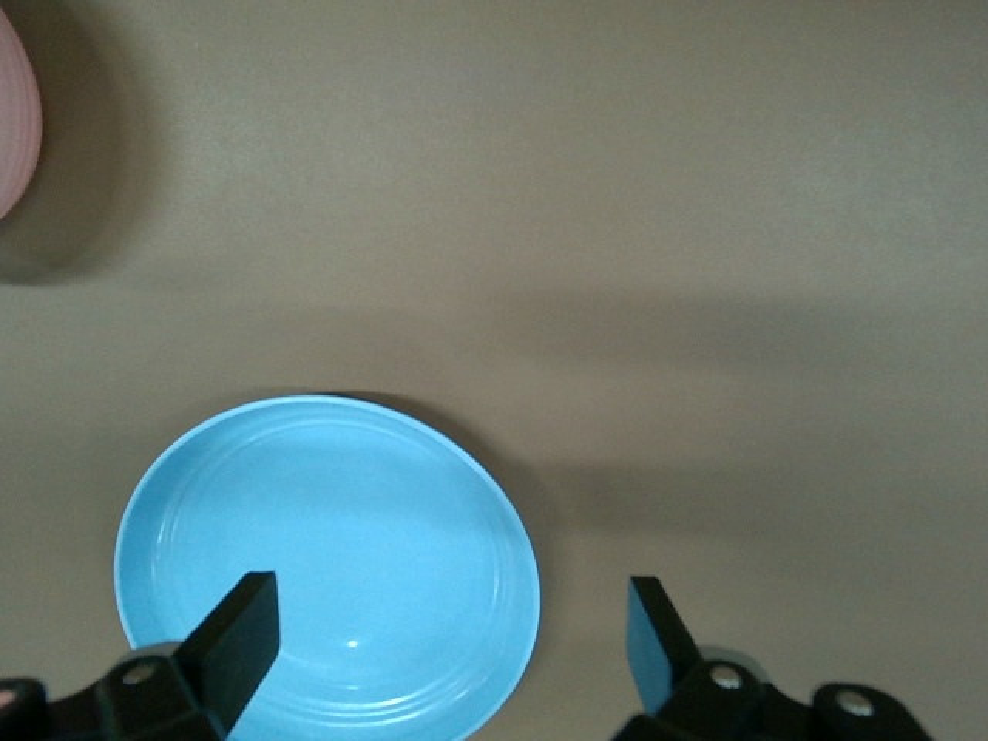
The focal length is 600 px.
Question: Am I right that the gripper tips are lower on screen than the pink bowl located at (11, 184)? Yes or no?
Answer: yes

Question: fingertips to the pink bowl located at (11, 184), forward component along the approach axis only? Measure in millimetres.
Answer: 84

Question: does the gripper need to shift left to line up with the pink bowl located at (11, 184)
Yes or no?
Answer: yes

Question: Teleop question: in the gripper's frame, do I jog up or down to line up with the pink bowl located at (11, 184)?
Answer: up

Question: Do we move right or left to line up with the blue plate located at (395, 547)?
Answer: left

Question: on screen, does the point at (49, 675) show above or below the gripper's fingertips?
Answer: below

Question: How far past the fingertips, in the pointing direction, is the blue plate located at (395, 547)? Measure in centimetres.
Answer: 12.3

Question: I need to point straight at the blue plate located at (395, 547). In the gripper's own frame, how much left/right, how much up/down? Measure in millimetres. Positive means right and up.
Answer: (-38, -40)

